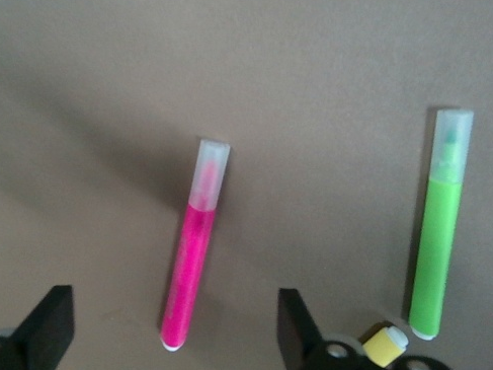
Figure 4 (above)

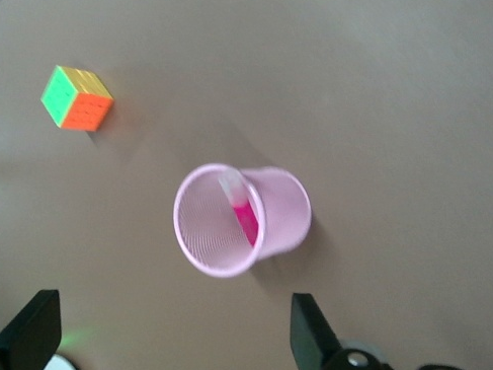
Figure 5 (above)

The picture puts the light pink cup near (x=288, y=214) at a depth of 33.3 centimetres.
